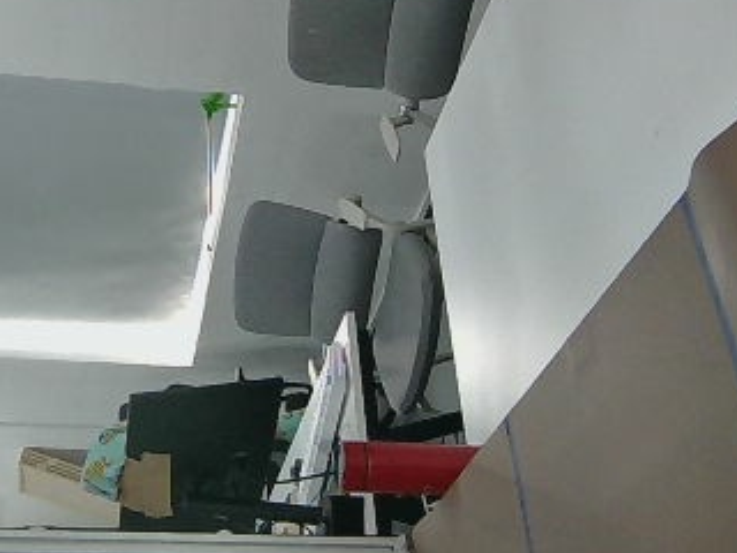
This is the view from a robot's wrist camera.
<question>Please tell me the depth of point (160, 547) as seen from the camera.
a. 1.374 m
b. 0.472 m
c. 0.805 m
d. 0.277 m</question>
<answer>a</answer>
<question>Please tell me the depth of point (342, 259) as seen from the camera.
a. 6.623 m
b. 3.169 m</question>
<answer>b</answer>
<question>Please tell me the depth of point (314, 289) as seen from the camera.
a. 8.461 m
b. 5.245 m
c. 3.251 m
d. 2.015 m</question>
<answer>c</answer>
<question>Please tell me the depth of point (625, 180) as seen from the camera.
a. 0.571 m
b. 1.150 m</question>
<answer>b</answer>
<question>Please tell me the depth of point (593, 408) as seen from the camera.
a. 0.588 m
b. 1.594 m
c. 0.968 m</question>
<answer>c</answer>
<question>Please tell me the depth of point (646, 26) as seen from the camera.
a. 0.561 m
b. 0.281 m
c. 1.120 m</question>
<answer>c</answer>
